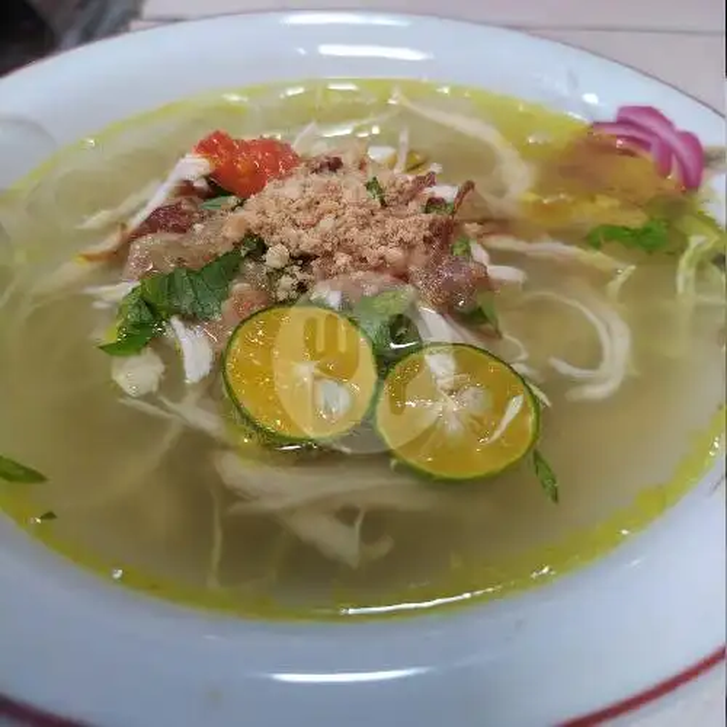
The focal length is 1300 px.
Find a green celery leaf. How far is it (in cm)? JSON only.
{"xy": [172, 301], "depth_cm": 24.5}
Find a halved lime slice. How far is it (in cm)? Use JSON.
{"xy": [457, 412], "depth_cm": 22.7}
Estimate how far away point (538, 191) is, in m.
0.291
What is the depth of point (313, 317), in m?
0.238
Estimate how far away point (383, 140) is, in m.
0.305
